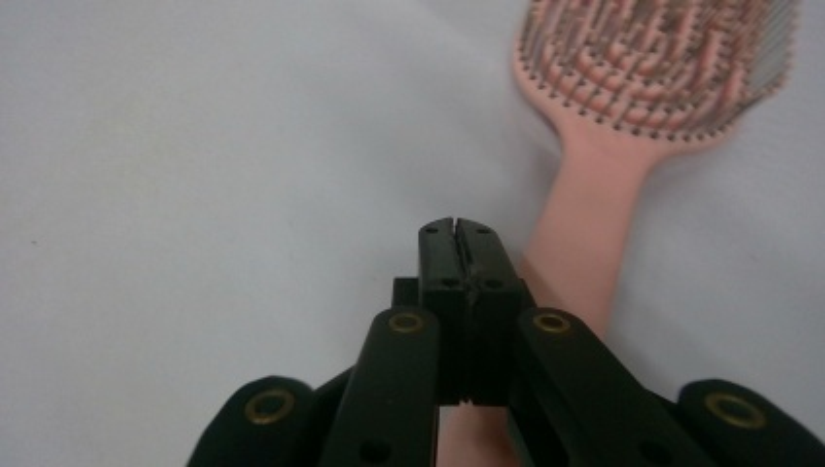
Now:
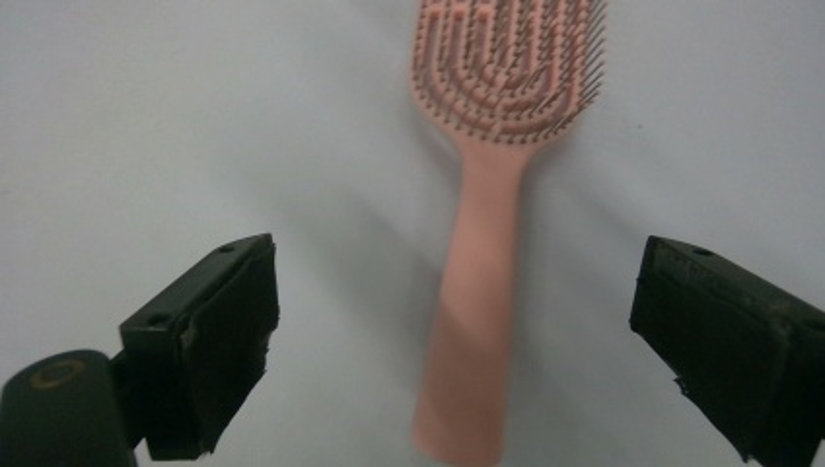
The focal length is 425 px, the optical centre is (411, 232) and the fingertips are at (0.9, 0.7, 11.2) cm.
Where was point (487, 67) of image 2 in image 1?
[615, 47]
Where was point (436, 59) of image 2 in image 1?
[552, 32]
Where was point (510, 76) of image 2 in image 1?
[646, 62]
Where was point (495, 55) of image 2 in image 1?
[627, 37]
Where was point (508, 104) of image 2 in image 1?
[639, 91]
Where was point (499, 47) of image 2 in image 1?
[634, 30]
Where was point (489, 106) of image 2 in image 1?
[611, 88]
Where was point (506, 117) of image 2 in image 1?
[634, 105]
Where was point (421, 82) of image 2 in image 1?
[527, 53]
